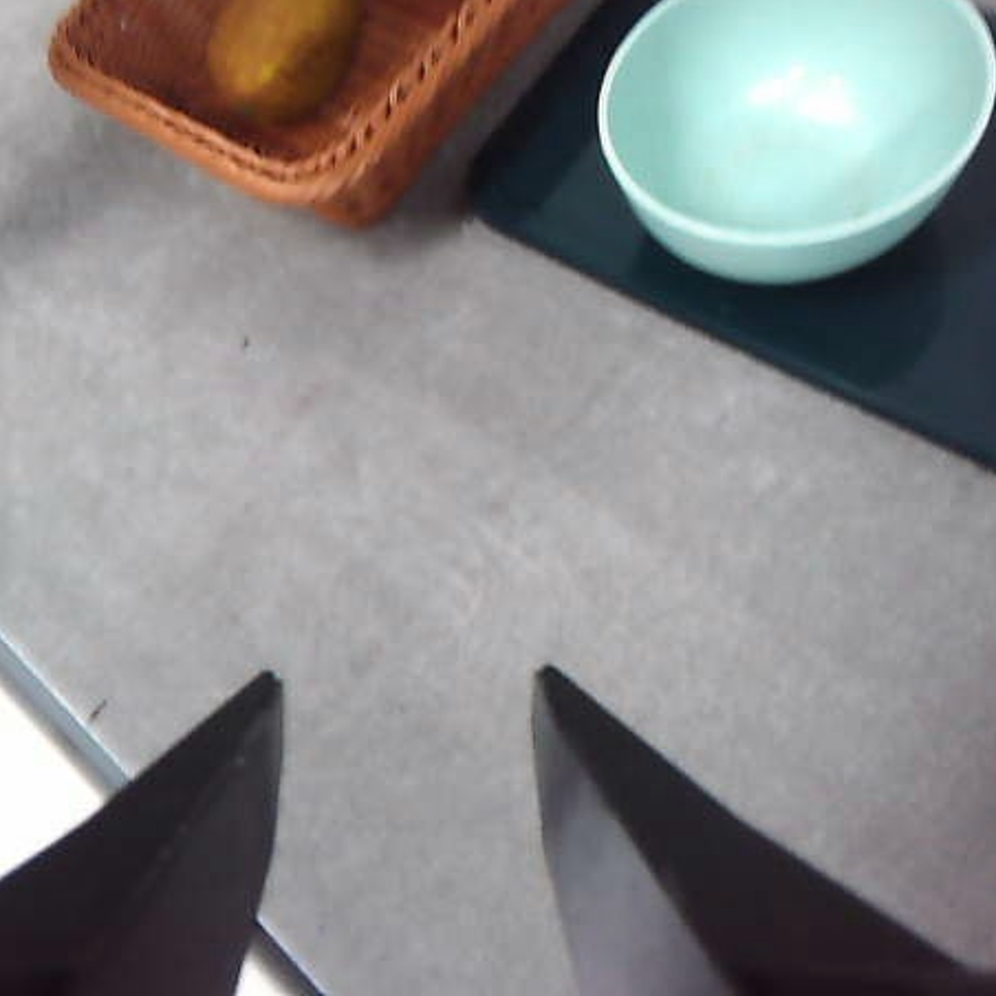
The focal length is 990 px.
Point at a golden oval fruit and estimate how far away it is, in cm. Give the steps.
Location: (280, 36)
Edge pixels: (227, 5), (341, 76)
Span in the image = √((341 − 227)² + (76 − 5)²) = 134 px
Real span ≈ 5.5 cm
Depth = focal length × real span ÷ span in the image = 990 × 5.5 ÷ 134 = 40.6 cm
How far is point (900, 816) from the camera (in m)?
0.279
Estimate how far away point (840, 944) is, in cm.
6.8
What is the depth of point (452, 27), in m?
0.372
